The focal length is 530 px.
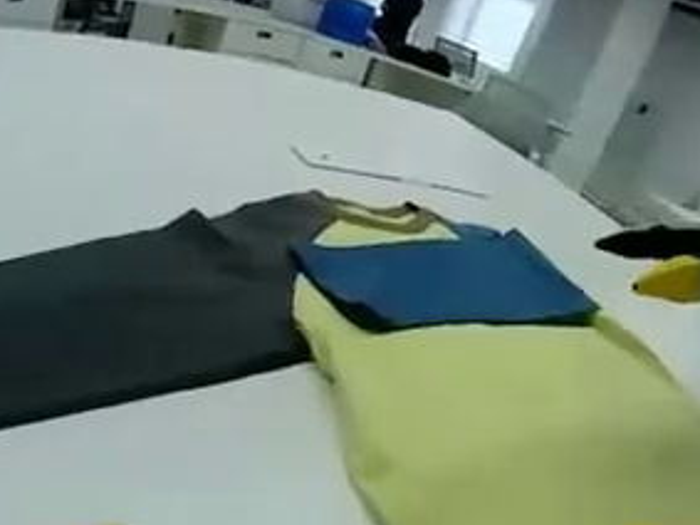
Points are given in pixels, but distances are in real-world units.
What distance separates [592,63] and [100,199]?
14.629 ft

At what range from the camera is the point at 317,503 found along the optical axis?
0.200 meters

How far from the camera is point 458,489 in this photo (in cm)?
22.4

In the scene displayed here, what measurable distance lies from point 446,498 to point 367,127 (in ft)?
2.293

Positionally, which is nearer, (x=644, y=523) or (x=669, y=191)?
(x=644, y=523)

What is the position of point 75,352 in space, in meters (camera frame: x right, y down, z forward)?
(-0.131, 0.040, 0.222)

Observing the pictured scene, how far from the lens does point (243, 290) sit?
1.032ft

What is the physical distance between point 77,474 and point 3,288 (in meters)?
0.127

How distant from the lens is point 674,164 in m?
4.267

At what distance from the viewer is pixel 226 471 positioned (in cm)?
20.0

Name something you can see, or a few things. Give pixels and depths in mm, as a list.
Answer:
- yellow T-shirt (530, 442): 272 mm
- long dark grey template sheet (1, 342): 207 mm

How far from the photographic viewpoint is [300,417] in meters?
0.243

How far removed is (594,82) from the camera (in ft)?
12.837

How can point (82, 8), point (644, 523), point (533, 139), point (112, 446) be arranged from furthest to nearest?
point (82, 8)
point (533, 139)
point (644, 523)
point (112, 446)

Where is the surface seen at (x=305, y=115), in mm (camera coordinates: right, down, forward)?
(-68, -225, 774)

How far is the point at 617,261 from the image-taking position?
71.4cm

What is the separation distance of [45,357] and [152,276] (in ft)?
0.309

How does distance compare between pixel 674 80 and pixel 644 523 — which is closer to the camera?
pixel 644 523
